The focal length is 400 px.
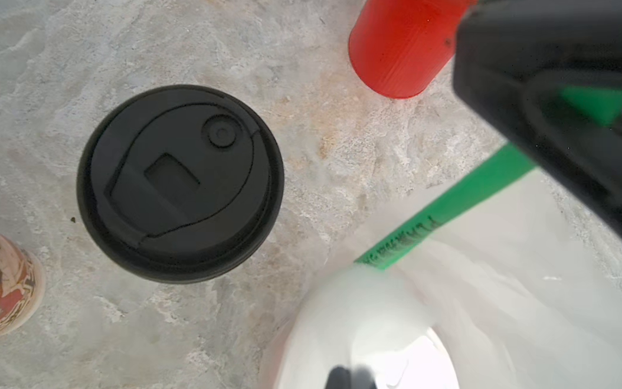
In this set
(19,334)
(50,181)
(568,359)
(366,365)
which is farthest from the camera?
(568,359)

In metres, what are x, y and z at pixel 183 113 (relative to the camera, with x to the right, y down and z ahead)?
(-0.057, -0.036, 0.188)

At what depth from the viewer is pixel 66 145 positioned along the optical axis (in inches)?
13.75

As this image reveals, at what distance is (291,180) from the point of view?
377 millimetres

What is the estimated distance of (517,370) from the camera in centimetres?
36.5

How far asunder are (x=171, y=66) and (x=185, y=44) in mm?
27

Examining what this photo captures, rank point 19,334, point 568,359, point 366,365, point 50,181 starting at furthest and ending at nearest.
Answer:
point 568,359 → point 50,181 → point 19,334 → point 366,365

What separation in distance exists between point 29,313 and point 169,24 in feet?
0.828

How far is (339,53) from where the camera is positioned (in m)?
0.426

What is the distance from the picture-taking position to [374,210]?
0.382 metres

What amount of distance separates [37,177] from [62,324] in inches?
4.28

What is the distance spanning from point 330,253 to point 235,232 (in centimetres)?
19.9

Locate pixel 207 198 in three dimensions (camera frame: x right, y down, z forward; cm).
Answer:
(-4.4, 0.1, 18.0)

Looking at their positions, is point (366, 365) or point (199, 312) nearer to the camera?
point (366, 365)

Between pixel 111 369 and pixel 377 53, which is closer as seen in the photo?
pixel 111 369

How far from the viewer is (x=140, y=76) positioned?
37.4 centimetres

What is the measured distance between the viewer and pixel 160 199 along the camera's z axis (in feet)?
0.577

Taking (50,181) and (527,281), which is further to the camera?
(527,281)

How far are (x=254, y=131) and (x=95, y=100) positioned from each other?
0.779 ft

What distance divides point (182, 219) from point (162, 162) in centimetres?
2.6

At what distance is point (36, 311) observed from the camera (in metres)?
0.319

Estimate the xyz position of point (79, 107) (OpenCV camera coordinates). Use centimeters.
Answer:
(-19.4, -7.1, 35.8)

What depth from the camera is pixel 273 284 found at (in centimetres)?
35.3
